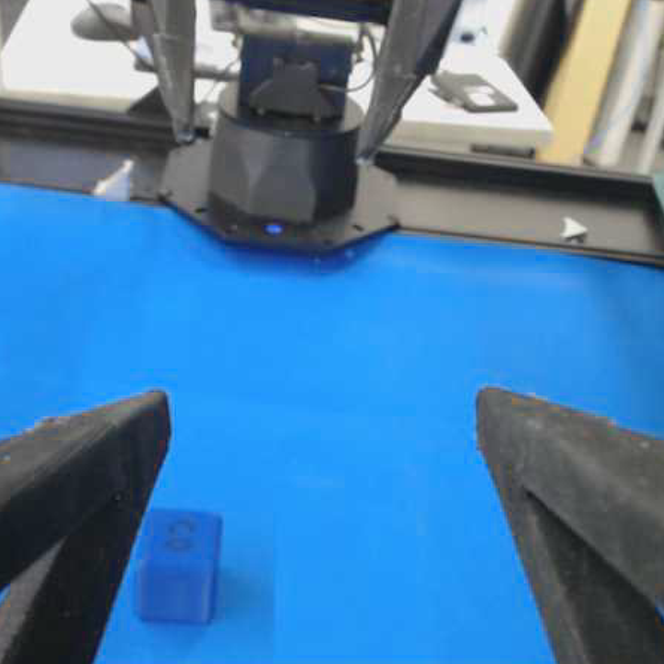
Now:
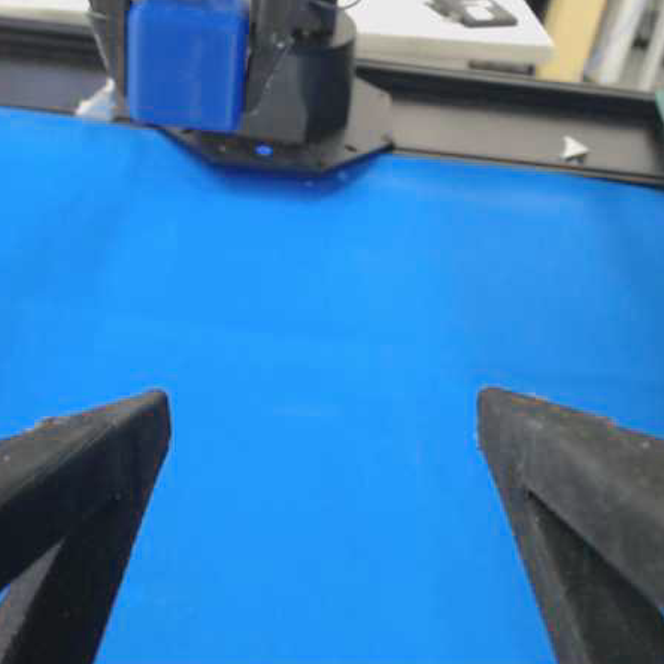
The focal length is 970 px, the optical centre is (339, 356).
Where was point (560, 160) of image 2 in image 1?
[560, 239]
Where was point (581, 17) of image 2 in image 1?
[580, 102]
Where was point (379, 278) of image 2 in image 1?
[385, 352]
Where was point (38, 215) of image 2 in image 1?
[55, 290]
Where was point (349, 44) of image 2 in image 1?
[357, 128]
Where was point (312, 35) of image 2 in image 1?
[323, 119]
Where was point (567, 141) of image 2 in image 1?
[567, 221]
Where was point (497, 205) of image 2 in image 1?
[499, 282]
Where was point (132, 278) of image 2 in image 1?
[145, 350]
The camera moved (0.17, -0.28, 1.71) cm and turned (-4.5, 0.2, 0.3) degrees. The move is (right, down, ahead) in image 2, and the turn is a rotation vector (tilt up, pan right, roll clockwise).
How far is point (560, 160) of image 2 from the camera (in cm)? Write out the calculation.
Same point in image 1: (560, 239)
Lens distortion: small
Without the rotation = (560, 239) rotated by (4.5, -0.2, -0.3) degrees = (558, 160)
Shift in x = 558 − 560 = -2 px, too small to triangulate
Depth by eye ≈ 81.1 cm
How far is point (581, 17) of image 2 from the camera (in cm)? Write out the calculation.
Same point in image 1: (580, 102)
Lens distortion: small
Without the rotation = (580, 102) rotated by (4.5, -0.2, -0.3) degrees = (581, 18)
Shift in y = 18 − 17 = 1 px, too small to triangulate
Depth by eye ≈ 231.8 cm
